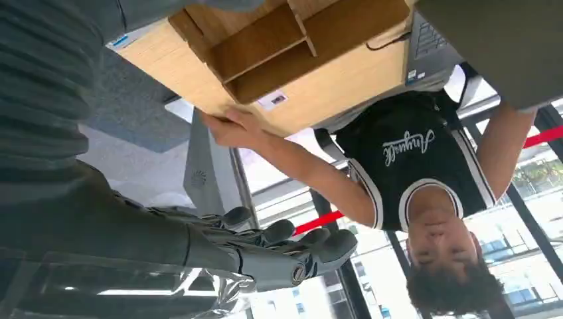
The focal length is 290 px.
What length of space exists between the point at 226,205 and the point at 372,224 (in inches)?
30.46

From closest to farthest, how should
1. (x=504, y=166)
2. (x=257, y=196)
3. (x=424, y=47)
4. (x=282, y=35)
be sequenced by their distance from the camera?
(x=282, y=35)
(x=424, y=47)
(x=504, y=166)
(x=257, y=196)

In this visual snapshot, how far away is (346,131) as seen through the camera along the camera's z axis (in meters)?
1.047

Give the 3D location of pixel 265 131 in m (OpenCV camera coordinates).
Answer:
(-0.037, -0.066, 0.631)

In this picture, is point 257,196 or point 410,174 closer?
point 410,174

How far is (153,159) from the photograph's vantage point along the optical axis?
218.9cm

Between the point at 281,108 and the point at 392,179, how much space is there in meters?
0.436

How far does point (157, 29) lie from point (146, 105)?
4.576 feet

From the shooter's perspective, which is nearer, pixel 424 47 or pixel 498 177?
pixel 424 47

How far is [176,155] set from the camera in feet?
7.394

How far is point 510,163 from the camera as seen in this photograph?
0.762 metres

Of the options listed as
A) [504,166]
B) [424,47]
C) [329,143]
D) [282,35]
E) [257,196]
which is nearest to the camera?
[282,35]

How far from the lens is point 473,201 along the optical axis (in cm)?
78.0

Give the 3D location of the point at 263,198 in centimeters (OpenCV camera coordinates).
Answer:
(-25.3, 48.9, 386.1)

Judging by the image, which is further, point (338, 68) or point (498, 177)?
point (498, 177)

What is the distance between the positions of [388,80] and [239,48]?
435 millimetres

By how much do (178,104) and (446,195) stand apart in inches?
54.48

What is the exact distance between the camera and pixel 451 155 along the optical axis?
82.3 centimetres

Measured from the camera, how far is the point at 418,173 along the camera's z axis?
2.710 feet

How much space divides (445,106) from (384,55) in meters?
0.712

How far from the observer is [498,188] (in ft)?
2.549

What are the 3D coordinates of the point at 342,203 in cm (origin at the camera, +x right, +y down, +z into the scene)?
(17.2, 11.9, 82.1)

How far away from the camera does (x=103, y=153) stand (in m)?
1.918
